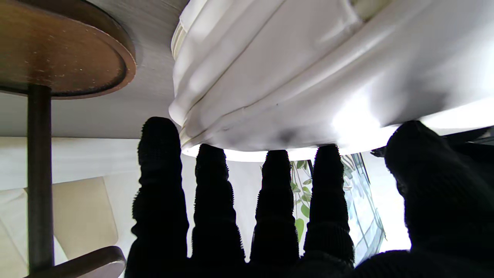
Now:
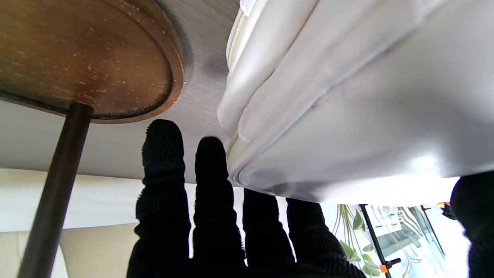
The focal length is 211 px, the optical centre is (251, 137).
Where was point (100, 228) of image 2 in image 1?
[66, 183]
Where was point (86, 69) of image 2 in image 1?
[45, 61]
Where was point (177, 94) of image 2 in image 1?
[131, 78]
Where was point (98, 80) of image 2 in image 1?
[56, 68]
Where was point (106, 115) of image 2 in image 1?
[64, 92]
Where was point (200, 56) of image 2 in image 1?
[148, 50]
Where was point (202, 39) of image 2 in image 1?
[148, 39]
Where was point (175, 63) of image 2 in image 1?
[128, 58]
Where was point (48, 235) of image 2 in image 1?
[41, 193]
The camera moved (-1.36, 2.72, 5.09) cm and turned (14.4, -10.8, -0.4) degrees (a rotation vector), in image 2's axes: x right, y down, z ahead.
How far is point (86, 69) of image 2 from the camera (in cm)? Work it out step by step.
Match in image 1: (45, 61)
Lens distortion: small
Without the rotation = (45, 61) rotated by (-14.4, 10.8, 0.4) degrees = (119, 122)
Disparity in y = 122 - 69 = 53 px
Pixels from centre = 122 - 137 = -15 px
Depth = (focal length × move down - pixels from centre × move ahead) / disparity = (211 × 2.72 - (-15) × 5.09) / 53 = (573.92 - (-76.35)) / 53 = 650.27 / 53 = 12.3 cm
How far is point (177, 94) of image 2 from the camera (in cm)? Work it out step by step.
Match in image 1: (131, 78)
Lens distortion: small
Without the rotation = (131, 78) rotated by (-14.4, 10.8, 0.4) degrees = (182, 134)
Disparity in y = 134 - 94 = 40 px
Pixels from centre = 134 - 137 = -3 px
Depth = (focal length × move down - pixels from centre × move ahead) / disparity = (211 × 2.72 - (-3) × 5.09) / 40 = (573.92 - (-15.27)) / 40 = 589.19 / 40 = 14.7 cm
